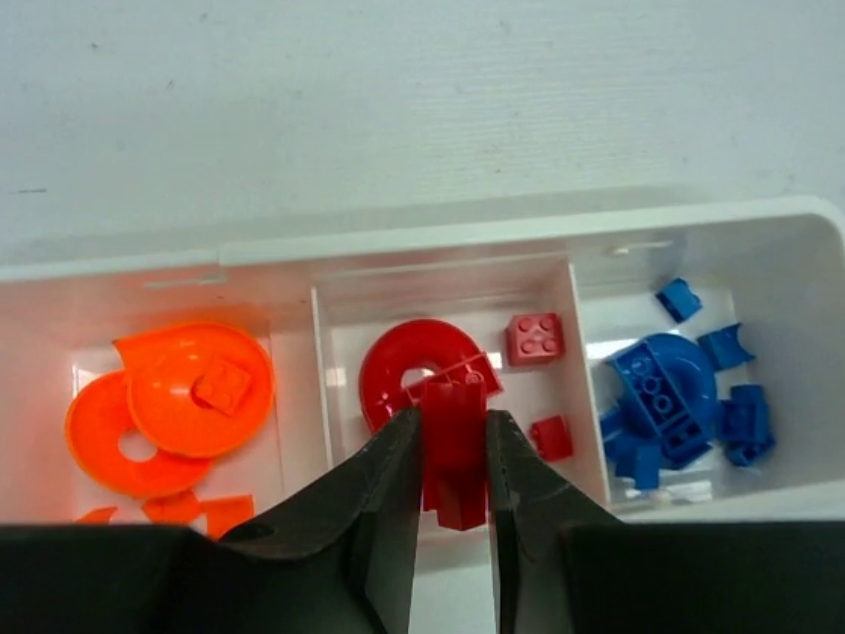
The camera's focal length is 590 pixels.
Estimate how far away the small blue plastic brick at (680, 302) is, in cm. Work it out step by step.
True size ≈ 1.5 cm
Opposite edges: (667, 285), (690, 315)
Size in pixels = √((690 − 667)² + (315 − 285)²) = 38 px
Distance from the camera = focal length × true size ÷ size in pixels = 590 × 1.5 ÷ 38 = 23.3 cm
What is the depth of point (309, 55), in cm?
24.7
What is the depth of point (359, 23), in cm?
25.2
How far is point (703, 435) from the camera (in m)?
0.211
